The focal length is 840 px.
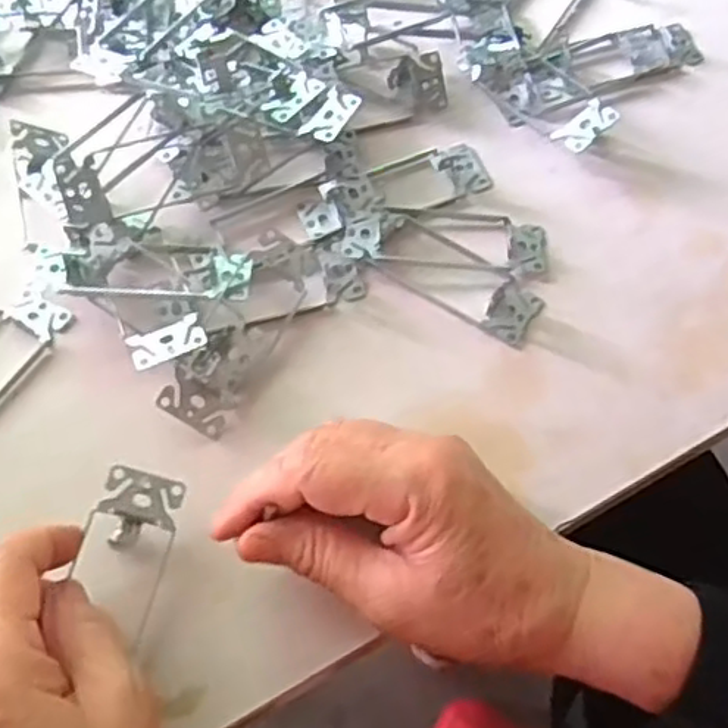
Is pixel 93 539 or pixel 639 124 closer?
pixel 93 539

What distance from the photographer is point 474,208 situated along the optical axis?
1.472 ft

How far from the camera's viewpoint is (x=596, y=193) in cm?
45.3

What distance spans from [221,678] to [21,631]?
0.09 metres

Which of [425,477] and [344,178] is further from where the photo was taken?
[344,178]

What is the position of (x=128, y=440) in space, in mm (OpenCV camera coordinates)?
(-111, 36, 405)

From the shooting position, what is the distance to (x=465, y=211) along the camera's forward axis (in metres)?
0.45

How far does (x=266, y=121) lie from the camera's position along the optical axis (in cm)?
44.7

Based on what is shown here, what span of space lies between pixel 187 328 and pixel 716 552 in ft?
1.24

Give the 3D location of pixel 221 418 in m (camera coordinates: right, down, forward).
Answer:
(-0.067, 0.025, 0.403)

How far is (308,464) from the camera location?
31.4 centimetres

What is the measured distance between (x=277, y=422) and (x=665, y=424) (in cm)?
18.6

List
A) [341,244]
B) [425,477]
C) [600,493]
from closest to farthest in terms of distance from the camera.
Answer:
1. [425,477]
2. [600,493]
3. [341,244]

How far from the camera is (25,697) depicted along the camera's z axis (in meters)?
0.28

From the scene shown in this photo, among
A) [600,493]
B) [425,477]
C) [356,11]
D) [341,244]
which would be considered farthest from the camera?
[356,11]

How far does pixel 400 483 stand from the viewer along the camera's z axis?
0.31 metres

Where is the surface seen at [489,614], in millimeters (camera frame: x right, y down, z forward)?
(46, 90, 306)

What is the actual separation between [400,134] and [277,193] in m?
0.08

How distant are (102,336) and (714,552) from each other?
40.6cm

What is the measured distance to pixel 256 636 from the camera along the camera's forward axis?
1.188ft

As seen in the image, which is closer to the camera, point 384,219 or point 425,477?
point 425,477

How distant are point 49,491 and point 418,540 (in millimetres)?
184

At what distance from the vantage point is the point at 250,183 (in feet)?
1.46
